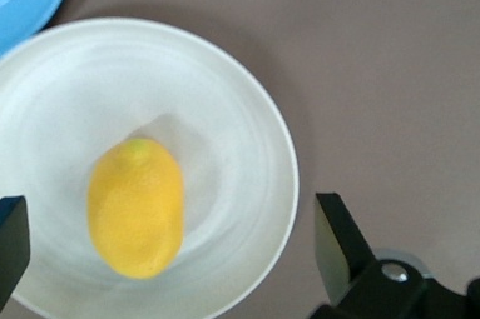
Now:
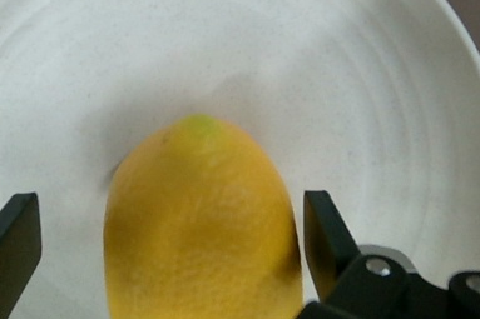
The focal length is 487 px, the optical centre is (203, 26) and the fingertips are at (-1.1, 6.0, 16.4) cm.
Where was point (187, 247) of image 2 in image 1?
[125, 202]
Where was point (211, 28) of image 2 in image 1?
[151, 89]
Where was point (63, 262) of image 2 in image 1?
[68, 208]
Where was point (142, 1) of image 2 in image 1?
[114, 73]
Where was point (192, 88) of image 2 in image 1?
[140, 119]
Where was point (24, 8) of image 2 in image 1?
[52, 73]
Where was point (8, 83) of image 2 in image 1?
[41, 112]
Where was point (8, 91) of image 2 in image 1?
[41, 116]
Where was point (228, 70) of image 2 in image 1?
[160, 111]
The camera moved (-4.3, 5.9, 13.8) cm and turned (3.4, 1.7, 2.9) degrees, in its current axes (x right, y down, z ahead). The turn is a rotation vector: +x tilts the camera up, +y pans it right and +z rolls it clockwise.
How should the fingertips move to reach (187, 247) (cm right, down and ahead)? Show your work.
Same point in image 1: (125, 202)
Lens distortion: small
With the camera's turn undone = (125, 202) rotated by (-3.4, -1.7, -2.9) degrees = (118, 241)
Parallax in x = 118 − 187 = -69 px
Pixels from centre = 118 − 203 = -85 px
Depth = (focal length × move right − pixels from centre × move ahead) ÷ parallax = (487 × (-4.3) − (-85) × 13.8) ÷ (-69) = (-2094.1 − (-1173)) ÷ (-69) = -921.1 ÷ (-69) = 13.3 cm
Right of the camera = (x − centre x) × depth ÷ focal length = (187 − 203) × 13.3 ÷ 487 = -0.4 cm
Down from the camera = (y − centre y) × depth ÷ focal length = (247 − 26) × 13.3 ÷ 487 = 6.0 cm
From the fingertips = (right, down, depth) − fingertips = (-0.4, 6.0, 13.3) − (-1.1, 6.0, 16.4) = (0.7, 0.0, -3.1) cm
Is that point where the fingertips would close? maybe
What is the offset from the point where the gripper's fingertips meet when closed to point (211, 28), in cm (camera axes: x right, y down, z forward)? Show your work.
Same point in image 1: (151, 89)
Lens distortion: small
With the camera's turn undone = (151, 89) rotated by (-3.4, -1.7, -2.9) degrees = (140, 122)
Parallax in y = 122 − 28 = 94 px
Pixels from centre = 122 − 26 = 96 px
Depth = (focal length × move down − pixels from centre × move ahead) ÷ parallax = (487 × 5.9 − 96 × 13.8) ÷ 94 = (2873.3 − 1324.8) ÷ 94 = 1548.5 ÷ 94 = 16.5 cm
Right of the camera = (x − centre x) × depth ÷ focal length = (211 − 203) × 16.5 ÷ 487 = 0.3 cm
Down from the camera = (y − centre y) × depth ÷ focal length = (28 − 26) × 16.5 ÷ 487 = 0.1 cm
From the fingertips = (right, down, depth) − fingertips = (0.3, 0.1, 16.5) − (-1.1, 6.0, 16.4) = (1.4, -5.9, 0.1) cm
Is that point where the fingertips would close? no
